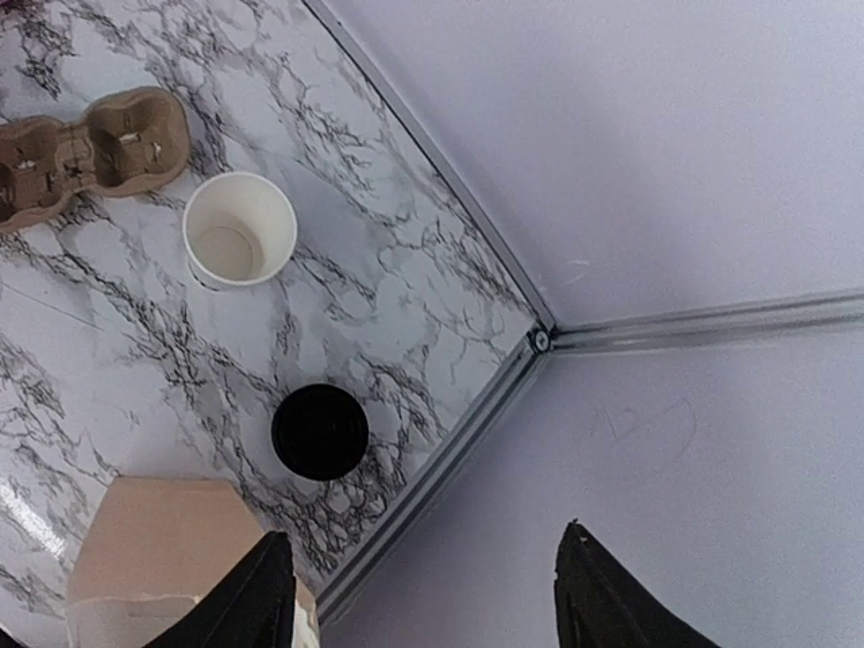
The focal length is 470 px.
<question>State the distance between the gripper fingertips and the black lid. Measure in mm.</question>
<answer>342 millimeters</answer>
